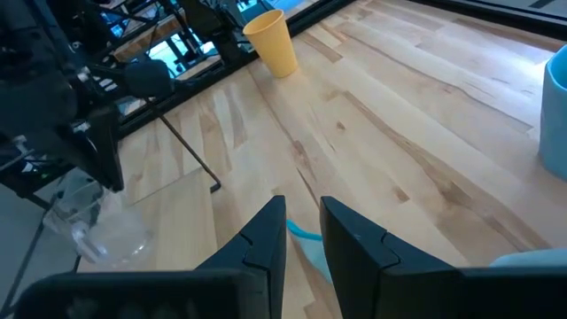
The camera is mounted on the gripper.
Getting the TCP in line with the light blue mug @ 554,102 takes 0.195 m right and 0.019 m up.
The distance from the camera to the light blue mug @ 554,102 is 0.217 m.
